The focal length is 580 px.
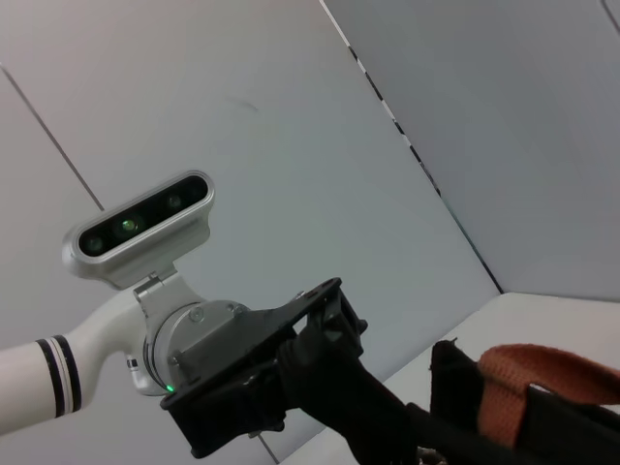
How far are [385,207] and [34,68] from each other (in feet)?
1.659

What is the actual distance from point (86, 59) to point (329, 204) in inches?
14.83

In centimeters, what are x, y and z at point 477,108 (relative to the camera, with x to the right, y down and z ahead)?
(18.8, -14.7, 69.0)

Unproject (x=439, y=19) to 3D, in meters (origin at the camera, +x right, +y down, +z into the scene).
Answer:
(0.137, -0.239, 0.659)

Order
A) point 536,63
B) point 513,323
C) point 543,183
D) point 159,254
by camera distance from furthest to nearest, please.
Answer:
point 513,323 > point 543,183 > point 536,63 > point 159,254

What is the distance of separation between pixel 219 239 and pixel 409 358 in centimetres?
32.8

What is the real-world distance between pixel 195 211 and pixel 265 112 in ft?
1.621

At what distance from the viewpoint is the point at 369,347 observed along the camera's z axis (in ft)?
2.807

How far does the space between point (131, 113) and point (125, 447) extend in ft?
1.447

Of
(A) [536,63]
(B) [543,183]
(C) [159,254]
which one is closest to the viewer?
(C) [159,254]

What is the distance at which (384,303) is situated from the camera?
2.829 feet

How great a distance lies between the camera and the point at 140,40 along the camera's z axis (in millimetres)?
789

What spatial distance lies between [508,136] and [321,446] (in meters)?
0.451

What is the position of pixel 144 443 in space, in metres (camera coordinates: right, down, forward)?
(-0.228, 0.278, 0.786)

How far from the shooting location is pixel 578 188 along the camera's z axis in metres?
0.615

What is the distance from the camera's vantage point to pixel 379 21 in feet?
2.508

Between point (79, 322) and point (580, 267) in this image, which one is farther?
point (79, 322)

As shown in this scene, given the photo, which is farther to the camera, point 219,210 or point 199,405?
point 219,210

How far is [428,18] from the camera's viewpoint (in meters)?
0.673

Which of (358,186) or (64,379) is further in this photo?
(358,186)

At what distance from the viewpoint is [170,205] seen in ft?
1.160

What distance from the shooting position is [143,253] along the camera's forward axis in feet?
1.159

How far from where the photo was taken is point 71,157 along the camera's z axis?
768 millimetres
